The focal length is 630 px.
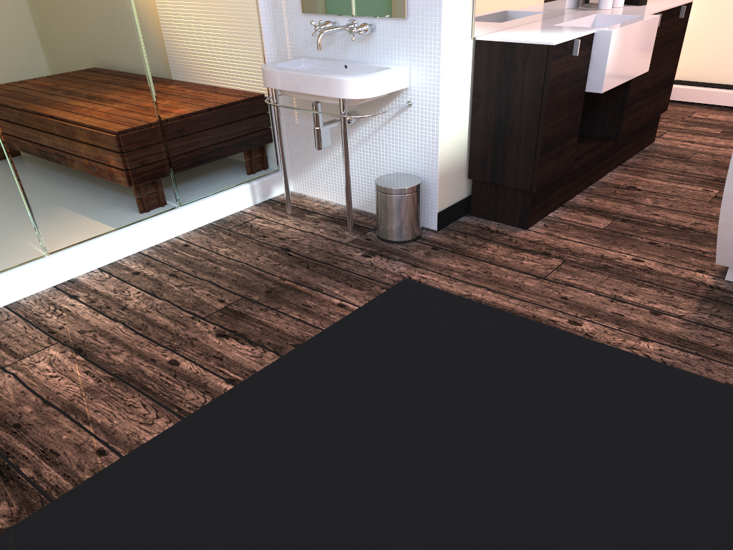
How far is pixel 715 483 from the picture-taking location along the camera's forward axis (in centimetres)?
64

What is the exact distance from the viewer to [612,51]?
289 cm

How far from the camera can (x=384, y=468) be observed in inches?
26.6

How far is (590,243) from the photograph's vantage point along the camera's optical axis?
2.92 meters

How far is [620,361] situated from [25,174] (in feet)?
8.08

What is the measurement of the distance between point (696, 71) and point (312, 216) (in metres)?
3.76

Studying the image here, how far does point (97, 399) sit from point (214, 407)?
147cm

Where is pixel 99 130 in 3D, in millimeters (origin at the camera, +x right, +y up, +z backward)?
(-1136, 723, -2703)

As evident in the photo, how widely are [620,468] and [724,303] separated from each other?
209 cm

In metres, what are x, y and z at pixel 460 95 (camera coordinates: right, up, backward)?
(0.43, 0.93, -2.88)

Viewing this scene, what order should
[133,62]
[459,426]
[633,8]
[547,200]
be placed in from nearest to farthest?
[459,426] → [133,62] → [547,200] → [633,8]

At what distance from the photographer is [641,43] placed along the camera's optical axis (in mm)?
3135

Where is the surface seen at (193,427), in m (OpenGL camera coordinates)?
(-0.20, -0.15, -0.74)

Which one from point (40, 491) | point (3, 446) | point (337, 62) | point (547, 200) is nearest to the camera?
point (40, 491)

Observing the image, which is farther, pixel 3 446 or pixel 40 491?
pixel 3 446

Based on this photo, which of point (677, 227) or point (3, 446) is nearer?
point (3, 446)

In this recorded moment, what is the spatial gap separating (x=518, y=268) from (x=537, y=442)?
6.90 ft

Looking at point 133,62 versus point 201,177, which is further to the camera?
point 201,177

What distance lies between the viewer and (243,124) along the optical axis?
3294 mm

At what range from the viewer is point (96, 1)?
2535mm

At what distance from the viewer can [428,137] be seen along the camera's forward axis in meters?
2.88

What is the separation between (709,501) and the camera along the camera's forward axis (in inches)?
24.5

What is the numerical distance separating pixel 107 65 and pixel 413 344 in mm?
2354
